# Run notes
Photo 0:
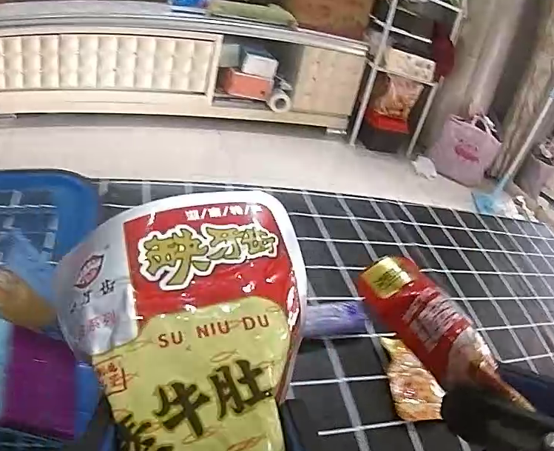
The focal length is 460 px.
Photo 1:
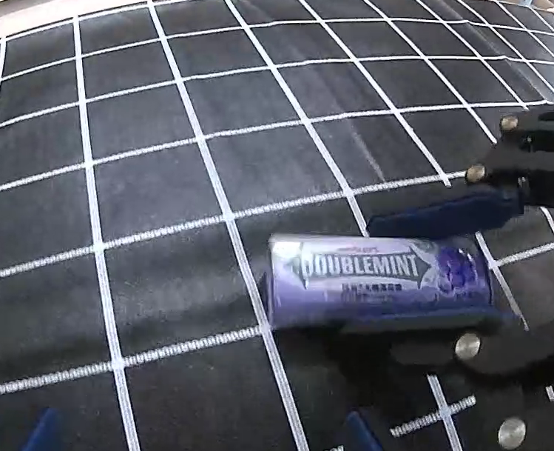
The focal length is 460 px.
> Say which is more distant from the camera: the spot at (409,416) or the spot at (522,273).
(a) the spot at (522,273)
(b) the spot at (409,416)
a
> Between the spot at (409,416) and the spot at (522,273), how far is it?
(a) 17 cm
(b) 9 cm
b
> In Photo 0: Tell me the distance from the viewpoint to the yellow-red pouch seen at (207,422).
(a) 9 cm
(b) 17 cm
a
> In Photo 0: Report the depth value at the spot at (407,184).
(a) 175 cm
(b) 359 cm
a
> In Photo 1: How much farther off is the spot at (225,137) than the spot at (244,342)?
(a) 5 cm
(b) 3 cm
a
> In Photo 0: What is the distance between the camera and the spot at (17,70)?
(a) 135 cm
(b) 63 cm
a
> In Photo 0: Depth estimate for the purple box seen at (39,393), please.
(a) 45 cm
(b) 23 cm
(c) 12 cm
b
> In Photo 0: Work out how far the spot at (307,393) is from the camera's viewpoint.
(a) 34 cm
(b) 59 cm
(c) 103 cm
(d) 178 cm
a
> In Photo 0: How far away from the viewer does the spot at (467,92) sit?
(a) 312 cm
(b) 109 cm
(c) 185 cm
c
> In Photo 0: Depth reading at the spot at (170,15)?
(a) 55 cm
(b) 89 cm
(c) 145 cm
c
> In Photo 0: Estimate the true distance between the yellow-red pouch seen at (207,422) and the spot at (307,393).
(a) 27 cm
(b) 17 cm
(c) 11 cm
a
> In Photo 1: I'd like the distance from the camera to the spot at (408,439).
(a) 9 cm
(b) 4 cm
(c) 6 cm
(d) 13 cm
d
